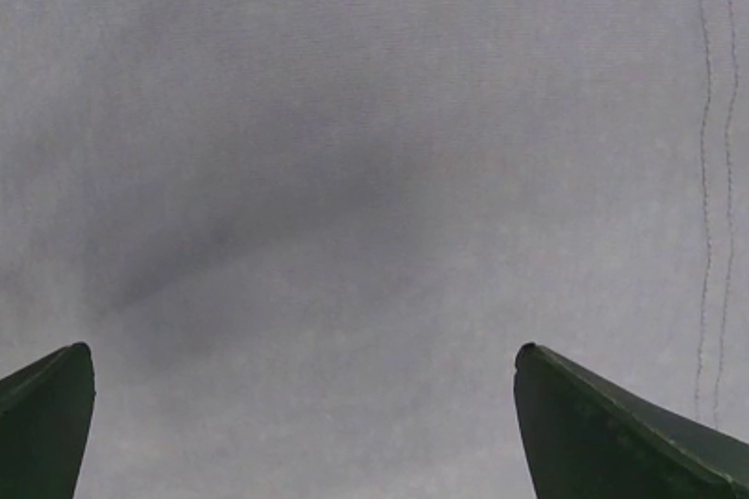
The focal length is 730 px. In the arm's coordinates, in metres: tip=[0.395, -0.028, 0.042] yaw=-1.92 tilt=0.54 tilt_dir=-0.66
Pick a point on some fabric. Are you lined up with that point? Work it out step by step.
Fabric: at (304, 115)
Going straight down, the gripper lands at: (280, 304)
Error right in the image ≈ 0.006 m
Error up in the image ≈ 0.046 m
Image right, in the arm's axes = (cos(yaw), sin(yaw)) = (cos(-1.92), sin(-1.92)) = (-0.342, -0.940)
Image up, in the arm's axes = (-sin(yaw), cos(yaw)) = (0.940, -0.342)
Move = error right × image right + error up × image up = 0.006 × (-0.342, -0.940) + 0.046 × (0.940, -0.342) = (0.041, -0.021) m
Target = tip + move = (0.395, -0.028) + (0.041, -0.021) = (0.436, -0.049) m
Distance to move = √(0.041² + (-0.021)²) = 0.046 m
Lined up (within 0.02 m)? 0.046 ≥ 0.02, so no
